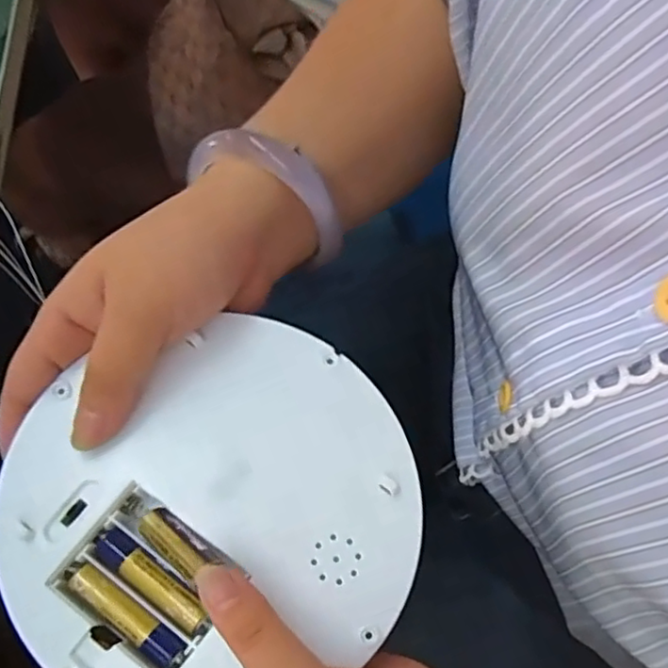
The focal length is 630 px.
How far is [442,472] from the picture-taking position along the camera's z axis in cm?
38.0

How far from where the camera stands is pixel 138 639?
0.667ft

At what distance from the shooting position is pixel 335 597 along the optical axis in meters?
0.211

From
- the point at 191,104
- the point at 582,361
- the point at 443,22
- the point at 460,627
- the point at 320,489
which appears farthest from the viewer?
the point at 191,104

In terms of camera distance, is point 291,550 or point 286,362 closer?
point 291,550

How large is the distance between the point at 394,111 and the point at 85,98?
0.525 meters

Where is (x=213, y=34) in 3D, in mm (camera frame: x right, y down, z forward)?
(-110, -256, 630)

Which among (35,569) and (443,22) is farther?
(443,22)

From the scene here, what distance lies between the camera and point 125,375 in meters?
0.226

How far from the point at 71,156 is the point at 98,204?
2.19 inches

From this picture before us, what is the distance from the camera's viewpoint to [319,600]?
0.210m

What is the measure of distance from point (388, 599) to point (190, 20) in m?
0.605

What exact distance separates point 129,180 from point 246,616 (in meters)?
0.648

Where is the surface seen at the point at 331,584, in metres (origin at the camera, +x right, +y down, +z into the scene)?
(-0.001, 0.090, 0.212)

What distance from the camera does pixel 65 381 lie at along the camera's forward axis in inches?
9.44

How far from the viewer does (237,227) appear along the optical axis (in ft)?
0.817

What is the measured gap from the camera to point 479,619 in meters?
0.363

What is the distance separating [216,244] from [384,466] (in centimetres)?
10.3

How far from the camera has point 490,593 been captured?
0.371 m

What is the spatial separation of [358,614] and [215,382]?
0.335ft

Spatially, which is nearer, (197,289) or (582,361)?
(582,361)

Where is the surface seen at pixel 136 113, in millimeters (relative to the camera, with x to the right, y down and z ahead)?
(-216, -225, 738)

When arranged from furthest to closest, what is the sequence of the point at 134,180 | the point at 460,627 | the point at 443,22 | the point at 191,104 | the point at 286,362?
the point at 134,180
the point at 191,104
the point at 460,627
the point at 443,22
the point at 286,362
